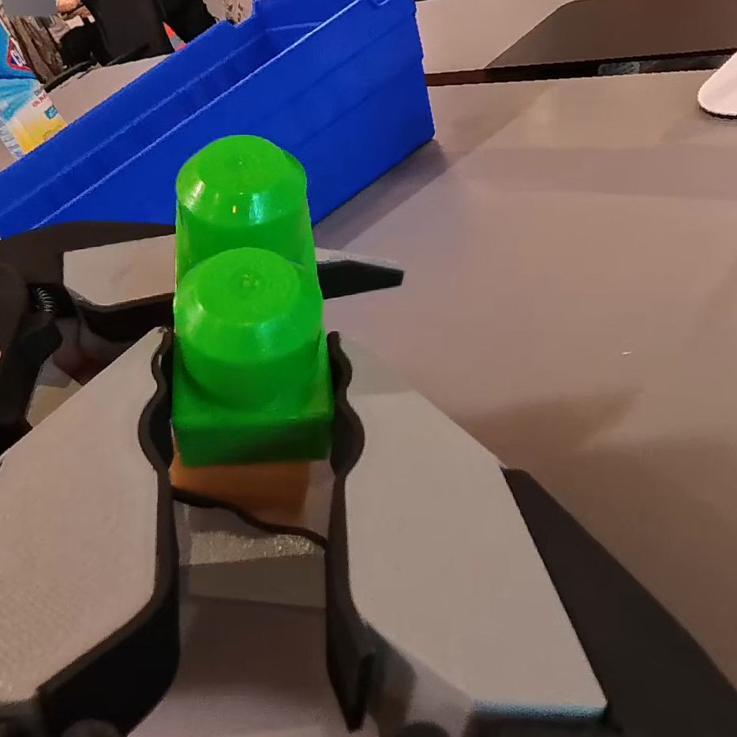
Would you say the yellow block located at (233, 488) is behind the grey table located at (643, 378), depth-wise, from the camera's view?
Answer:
No.
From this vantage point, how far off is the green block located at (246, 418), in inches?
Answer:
4.6 inches.
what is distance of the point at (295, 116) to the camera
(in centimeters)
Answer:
37.6 centimeters.
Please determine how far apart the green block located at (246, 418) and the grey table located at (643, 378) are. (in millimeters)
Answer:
170 millimeters.
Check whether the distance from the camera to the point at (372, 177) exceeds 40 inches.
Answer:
No.
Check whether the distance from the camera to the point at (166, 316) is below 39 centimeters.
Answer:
Yes.
